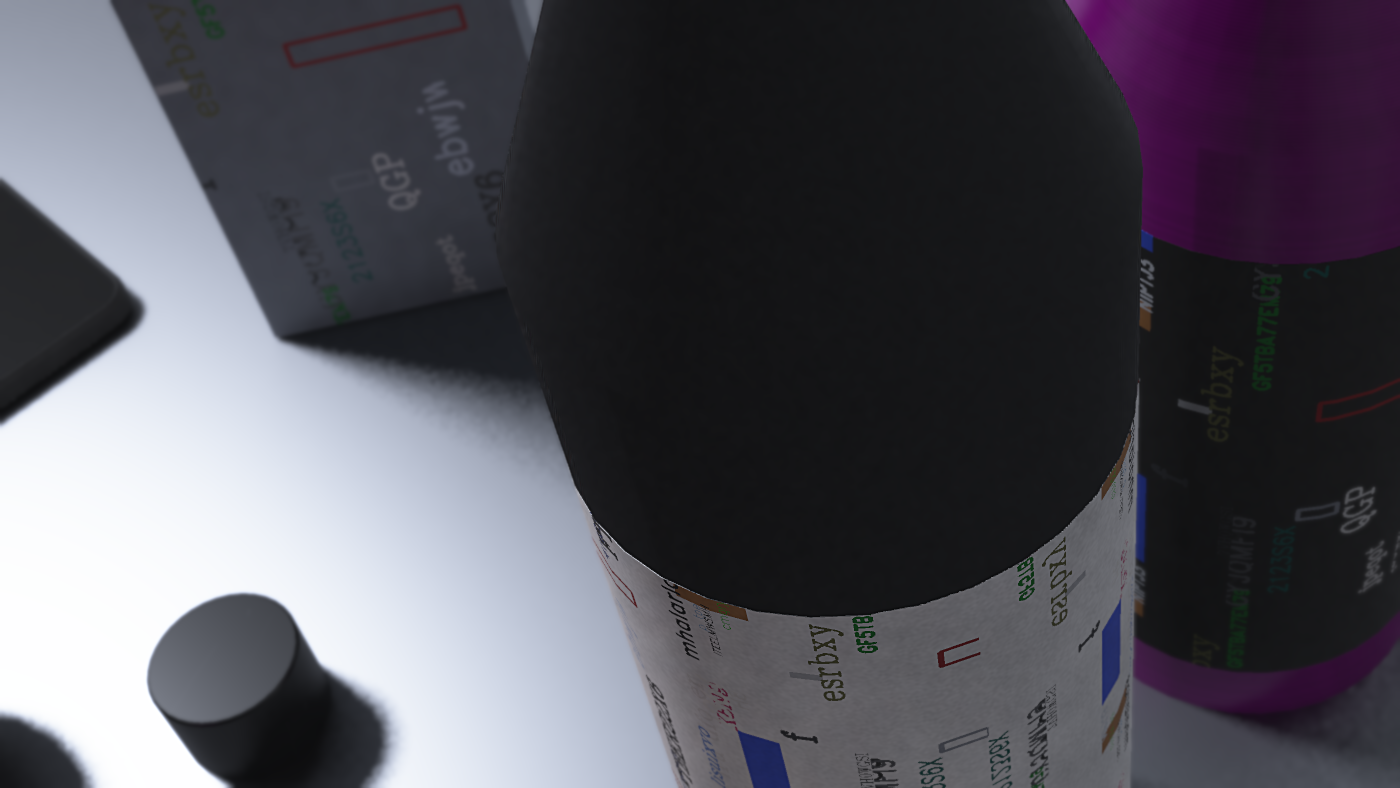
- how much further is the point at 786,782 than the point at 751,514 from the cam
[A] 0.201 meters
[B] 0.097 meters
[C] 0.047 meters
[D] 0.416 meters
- C
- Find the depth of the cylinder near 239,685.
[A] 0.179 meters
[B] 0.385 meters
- B
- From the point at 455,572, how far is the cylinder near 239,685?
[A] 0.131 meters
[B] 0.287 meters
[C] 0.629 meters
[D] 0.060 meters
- D
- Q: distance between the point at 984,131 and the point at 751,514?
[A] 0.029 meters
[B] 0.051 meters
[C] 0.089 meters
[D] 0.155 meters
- B
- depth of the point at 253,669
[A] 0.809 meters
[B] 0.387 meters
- B
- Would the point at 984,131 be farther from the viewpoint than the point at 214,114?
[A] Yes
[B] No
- B
